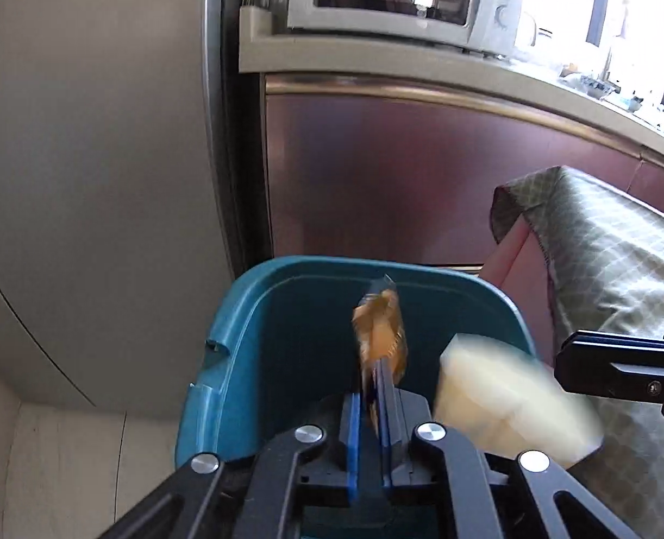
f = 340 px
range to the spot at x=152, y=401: 692 millimetres
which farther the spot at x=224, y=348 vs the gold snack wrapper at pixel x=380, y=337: The spot at x=224, y=348
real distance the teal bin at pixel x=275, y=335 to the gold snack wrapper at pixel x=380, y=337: 151 millimetres
